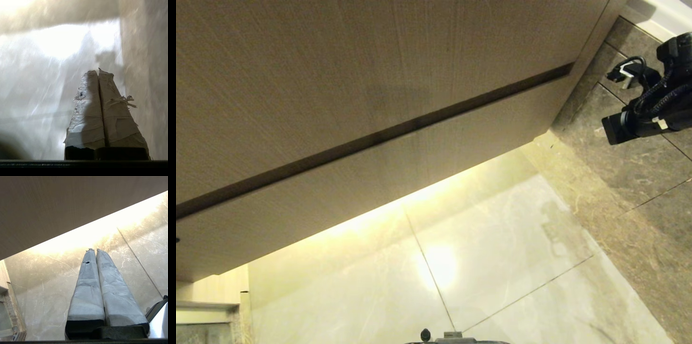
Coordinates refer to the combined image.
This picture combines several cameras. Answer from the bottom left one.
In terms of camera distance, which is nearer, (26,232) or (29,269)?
(26,232)

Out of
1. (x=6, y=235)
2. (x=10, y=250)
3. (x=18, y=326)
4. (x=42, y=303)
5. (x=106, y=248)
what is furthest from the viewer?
(x=106, y=248)

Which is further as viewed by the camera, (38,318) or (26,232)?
(38,318)

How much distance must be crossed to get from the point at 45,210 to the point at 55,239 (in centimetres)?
35.4

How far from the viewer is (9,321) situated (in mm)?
559

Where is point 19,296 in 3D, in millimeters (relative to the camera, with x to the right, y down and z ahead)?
(-287, 161, 646)

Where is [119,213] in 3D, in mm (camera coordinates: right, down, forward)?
(187, -250, 814)

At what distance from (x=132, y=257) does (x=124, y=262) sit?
4.7 cm

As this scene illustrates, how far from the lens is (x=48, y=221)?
44.8 cm

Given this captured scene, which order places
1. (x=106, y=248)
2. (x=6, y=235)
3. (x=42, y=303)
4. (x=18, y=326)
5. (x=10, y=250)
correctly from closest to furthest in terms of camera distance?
(x=6, y=235)
(x=10, y=250)
(x=18, y=326)
(x=42, y=303)
(x=106, y=248)

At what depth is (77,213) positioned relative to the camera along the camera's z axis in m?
0.48

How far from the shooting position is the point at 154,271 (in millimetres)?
683

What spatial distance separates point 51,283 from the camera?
0.67 metres

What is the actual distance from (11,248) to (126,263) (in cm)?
48.3

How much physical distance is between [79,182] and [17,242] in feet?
0.83

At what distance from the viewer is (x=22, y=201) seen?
34.6 centimetres

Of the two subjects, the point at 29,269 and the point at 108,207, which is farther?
the point at 29,269

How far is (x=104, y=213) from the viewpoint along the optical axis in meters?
0.55

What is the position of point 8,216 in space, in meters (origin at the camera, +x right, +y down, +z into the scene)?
(-0.187, -0.105, 0.365)

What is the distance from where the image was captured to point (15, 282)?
0.67 metres

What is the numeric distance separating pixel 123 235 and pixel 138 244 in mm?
85

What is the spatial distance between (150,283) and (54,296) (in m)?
0.43

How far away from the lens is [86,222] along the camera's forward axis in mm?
542
